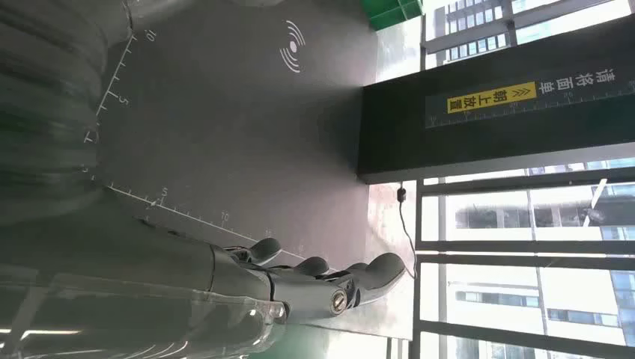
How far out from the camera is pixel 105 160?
159mm

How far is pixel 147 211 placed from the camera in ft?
0.58
